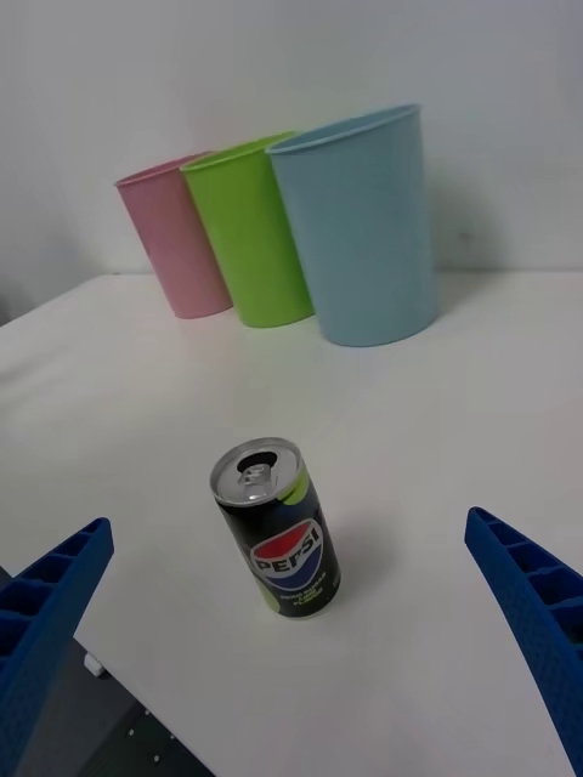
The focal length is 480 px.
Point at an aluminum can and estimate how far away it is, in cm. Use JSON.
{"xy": [278, 531], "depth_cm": 24.7}
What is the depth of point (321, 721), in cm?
23.8
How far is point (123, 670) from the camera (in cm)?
29.0
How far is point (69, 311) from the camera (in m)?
1.019
